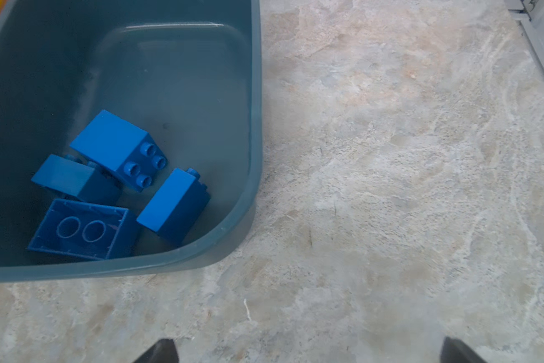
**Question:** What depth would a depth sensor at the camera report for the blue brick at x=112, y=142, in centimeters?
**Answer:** 18.2 cm.

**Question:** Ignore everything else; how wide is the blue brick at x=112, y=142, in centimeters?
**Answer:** 3.1 cm.

